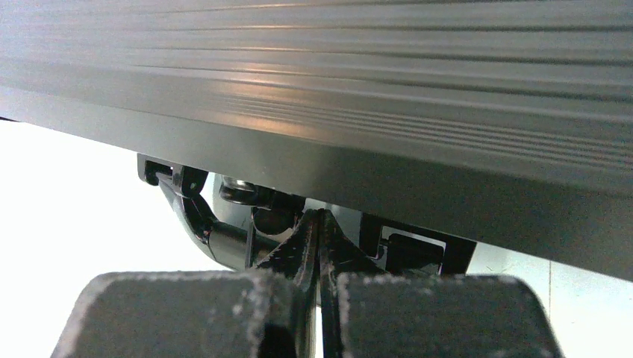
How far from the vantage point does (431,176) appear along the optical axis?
0.173 ft

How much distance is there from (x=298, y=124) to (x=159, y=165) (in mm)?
122

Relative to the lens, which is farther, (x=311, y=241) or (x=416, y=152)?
(x=311, y=241)

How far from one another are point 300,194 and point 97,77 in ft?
0.24

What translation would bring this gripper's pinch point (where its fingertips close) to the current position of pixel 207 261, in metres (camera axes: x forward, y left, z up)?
(0.048, 0.069, -0.033)

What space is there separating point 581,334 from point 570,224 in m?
0.11

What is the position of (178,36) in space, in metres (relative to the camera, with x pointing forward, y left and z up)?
(0.079, 0.035, 0.036)

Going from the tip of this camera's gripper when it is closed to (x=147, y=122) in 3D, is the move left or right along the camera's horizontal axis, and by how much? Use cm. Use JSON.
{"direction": "left", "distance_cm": 4.5}

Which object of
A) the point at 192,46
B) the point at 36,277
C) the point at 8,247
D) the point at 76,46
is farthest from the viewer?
the point at 8,247

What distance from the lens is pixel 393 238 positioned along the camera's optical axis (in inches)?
4.17

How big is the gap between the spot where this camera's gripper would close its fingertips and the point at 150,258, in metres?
0.14

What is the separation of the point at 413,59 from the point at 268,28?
0.03 meters

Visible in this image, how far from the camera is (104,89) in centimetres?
9.1

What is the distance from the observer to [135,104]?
0.277 ft

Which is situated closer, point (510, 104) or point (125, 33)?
point (510, 104)

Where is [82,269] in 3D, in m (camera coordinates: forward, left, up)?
(0.254, 0.189, -0.071)

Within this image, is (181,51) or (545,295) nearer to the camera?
(181,51)

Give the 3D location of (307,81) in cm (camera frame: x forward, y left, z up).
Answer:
(6.2, 0.2, 1.9)

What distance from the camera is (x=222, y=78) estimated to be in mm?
71

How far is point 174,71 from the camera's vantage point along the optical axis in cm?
7.8

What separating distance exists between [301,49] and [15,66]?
121 millimetres

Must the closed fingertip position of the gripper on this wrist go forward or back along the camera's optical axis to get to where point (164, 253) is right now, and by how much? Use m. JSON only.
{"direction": "forward", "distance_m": 0.066}

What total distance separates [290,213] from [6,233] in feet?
1.13

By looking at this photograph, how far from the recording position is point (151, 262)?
0.22m

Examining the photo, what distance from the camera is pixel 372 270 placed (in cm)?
8.2

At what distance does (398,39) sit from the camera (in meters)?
0.06

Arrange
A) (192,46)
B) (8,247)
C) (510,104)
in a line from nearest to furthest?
(510,104)
(192,46)
(8,247)
